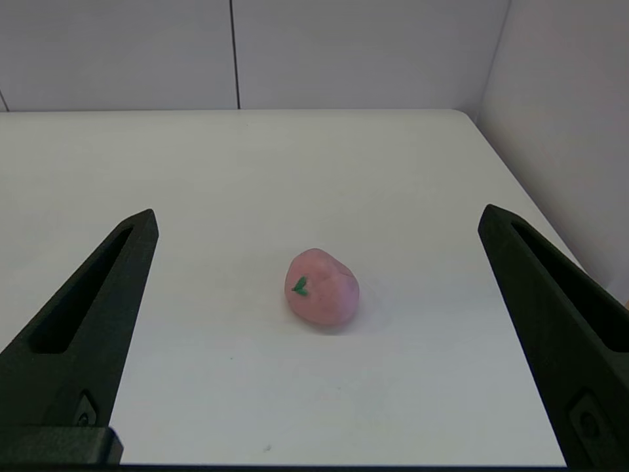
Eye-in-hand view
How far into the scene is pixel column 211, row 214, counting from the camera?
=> 47.8 cm.
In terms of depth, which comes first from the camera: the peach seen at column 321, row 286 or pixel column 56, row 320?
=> Pixel column 56, row 320.
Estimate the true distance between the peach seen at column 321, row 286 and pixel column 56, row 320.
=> 26.1 cm.
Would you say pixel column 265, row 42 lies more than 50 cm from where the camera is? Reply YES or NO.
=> YES.
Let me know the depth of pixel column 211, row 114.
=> 70.3 cm.
